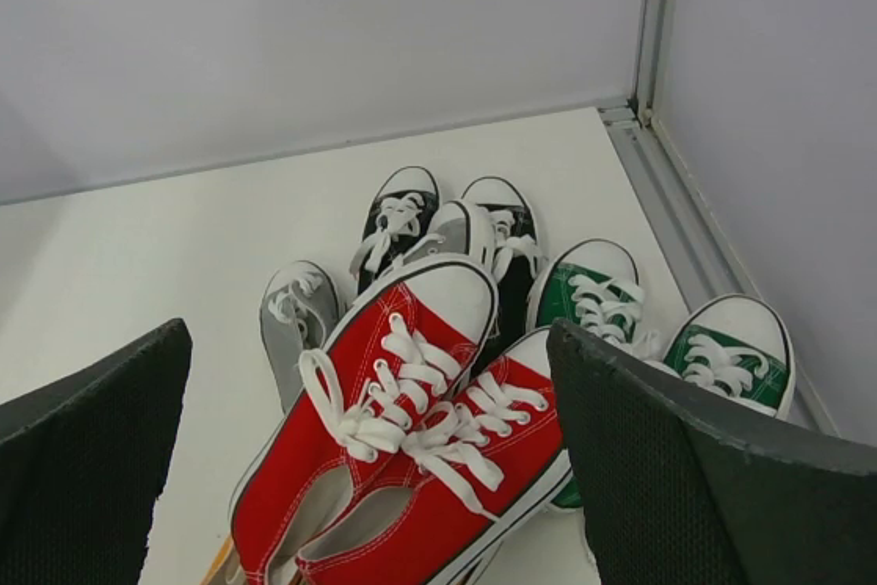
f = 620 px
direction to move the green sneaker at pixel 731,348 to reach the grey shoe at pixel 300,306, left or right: left
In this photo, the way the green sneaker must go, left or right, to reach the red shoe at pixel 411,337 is left.
